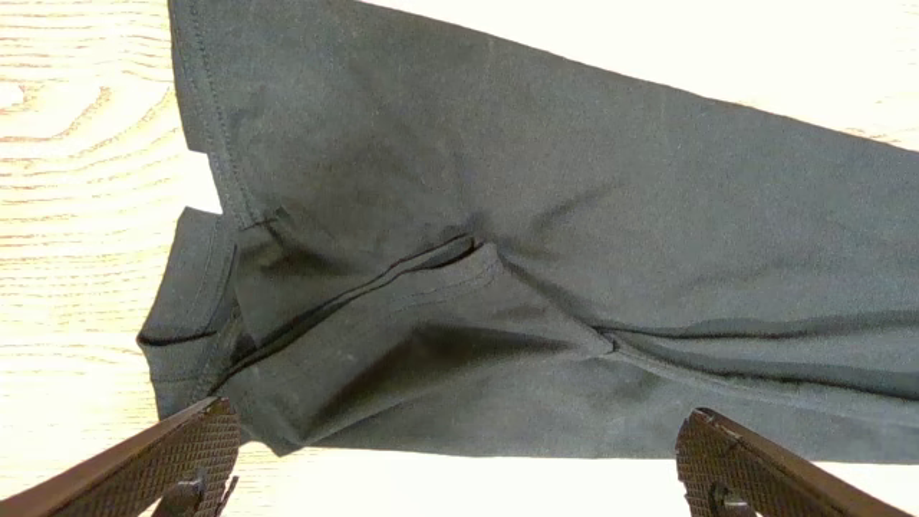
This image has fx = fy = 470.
The left/right gap between the gripper fingers and the black T-shirt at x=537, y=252 measures 0.041 meters to the right.
Along the camera's viewing axis, the black T-shirt is 0.245 meters out.
